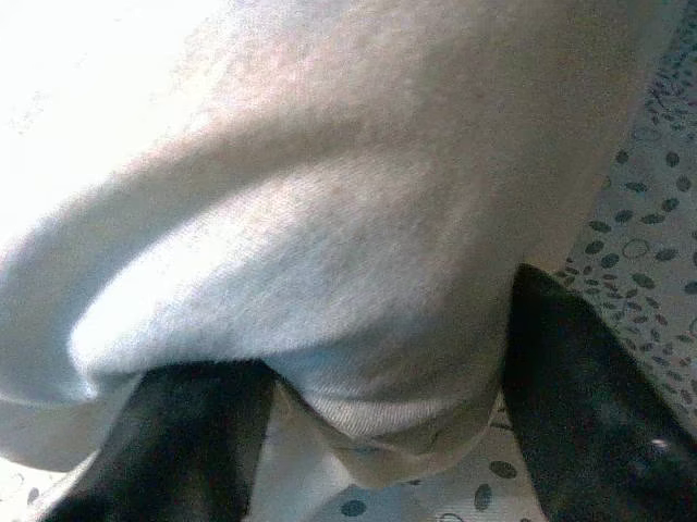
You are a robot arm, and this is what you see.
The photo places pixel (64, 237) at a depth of 0.055 m.
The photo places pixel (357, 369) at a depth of 0.060 m.
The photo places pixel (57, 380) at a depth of 0.065 m.
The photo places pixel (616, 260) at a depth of 0.165 m.
